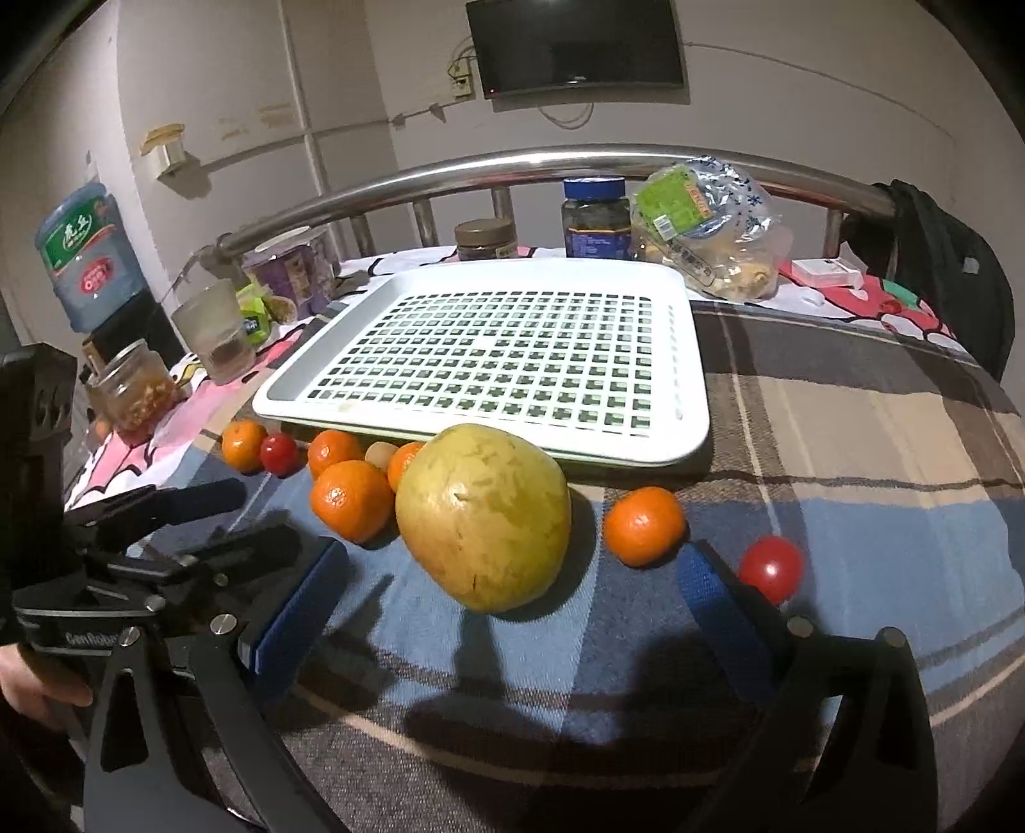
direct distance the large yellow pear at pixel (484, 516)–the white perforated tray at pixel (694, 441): 0.108m
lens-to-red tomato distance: 0.235m
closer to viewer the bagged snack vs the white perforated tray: the white perforated tray
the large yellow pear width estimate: 0.072m
